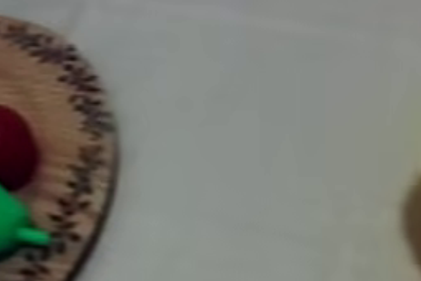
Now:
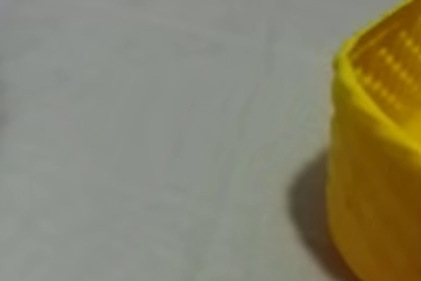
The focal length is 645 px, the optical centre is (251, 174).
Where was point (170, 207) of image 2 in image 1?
[294, 236]
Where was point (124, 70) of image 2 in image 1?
[241, 89]
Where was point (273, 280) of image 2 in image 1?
out of view
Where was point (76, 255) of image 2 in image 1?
out of view
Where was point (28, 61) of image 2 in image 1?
[147, 88]
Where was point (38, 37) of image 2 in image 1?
[153, 58]
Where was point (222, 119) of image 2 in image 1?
[338, 135]
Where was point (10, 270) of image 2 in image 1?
out of view
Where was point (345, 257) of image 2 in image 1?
out of view
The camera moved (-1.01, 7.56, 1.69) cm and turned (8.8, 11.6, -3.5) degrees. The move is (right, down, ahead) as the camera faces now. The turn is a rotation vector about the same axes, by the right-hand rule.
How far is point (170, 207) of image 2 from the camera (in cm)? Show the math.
Match in image 1: (294, 236)
Lens distortion: small
With the camera's turn undone = (294, 236) rotated by (-8.8, -11.6, 3.5) degrees = (155, 338)
Parallax in y = 338 - 207 = 131 px
Pixels from centre = 338 - 174 = 164 px
Depth = (focal length × move down - pixels from centre × move ahead) / parallax = (645 × 7.56 - 164 × 1.69) / 131 = (4876.2 - 277.16) / 131 = 4599.04 / 131 = 35.1 cm
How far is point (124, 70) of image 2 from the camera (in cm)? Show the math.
Match in image 1: (241, 89)
Lens distortion: small
With the camera's turn undone = (241, 89) rotated by (-8.8, -11.6, 3.5) degrees = (111, 184)
Parallax in y = 184 - 70 = 114 px
Pixels from centre = 184 - 174 = 10 px
Depth = (focal length × move down - pixels from centre × move ahead) / parallax = (645 × 7.56 - 10 × 1.69) / 114 = (4876.2 - 16.9) / 114 = 4859.3 / 114 = 42.6 cm
